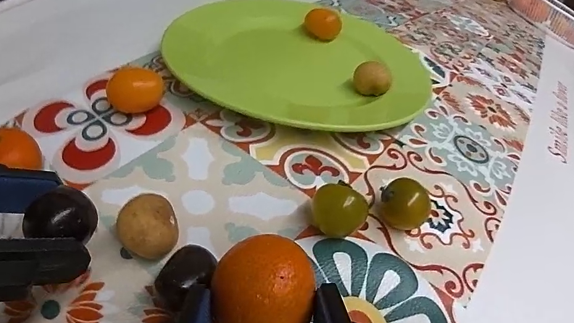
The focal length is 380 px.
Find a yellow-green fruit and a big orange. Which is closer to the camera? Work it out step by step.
Yellow-green fruit: pixel (406, 204), depth ≈ 18.5 cm
Big orange: pixel (262, 285), depth ≈ 11.0 cm
Depths: 11.0 < 18.5
Answer: big orange
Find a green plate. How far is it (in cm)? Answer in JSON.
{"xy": [245, 54], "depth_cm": 30.1}
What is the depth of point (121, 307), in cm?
15.0
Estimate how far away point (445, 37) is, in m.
0.43
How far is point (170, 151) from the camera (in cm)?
21.9
